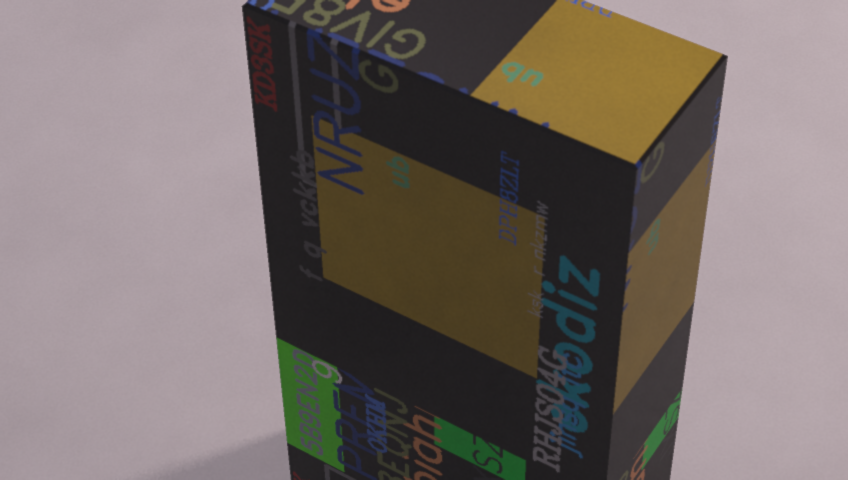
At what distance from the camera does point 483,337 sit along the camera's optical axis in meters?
0.415

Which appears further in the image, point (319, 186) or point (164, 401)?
point (164, 401)

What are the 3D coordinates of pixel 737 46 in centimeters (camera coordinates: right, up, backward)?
(10.4, 6.4, -63.4)

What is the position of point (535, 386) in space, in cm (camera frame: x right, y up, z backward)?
(2.4, -3.2, -41.6)

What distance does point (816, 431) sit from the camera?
52.3cm

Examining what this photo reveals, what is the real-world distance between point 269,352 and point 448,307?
0.140 meters

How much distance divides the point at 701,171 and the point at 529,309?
4.6 centimetres

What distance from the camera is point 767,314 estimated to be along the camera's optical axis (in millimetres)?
552

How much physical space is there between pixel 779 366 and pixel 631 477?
0.112 metres

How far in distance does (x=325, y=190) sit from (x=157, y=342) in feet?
0.495

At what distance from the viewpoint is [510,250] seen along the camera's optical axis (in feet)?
1.281

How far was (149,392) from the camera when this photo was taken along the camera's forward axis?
0.535 m

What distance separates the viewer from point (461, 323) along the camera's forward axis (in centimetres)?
41.6

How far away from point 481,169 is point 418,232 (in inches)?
1.20

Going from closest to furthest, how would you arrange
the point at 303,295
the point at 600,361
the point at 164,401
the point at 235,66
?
the point at 600,361 < the point at 303,295 < the point at 164,401 < the point at 235,66

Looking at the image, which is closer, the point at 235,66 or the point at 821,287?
the point at 821,287

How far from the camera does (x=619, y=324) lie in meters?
0.386

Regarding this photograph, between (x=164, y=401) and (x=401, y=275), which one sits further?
(x=164, y=401)

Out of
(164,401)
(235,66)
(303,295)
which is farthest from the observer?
(235,66)

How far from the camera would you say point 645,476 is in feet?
1.488

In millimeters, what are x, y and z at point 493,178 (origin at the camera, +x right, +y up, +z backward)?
(14, 12, -379)

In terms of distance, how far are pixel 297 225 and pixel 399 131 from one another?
0.051 m

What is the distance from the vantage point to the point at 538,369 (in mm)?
411
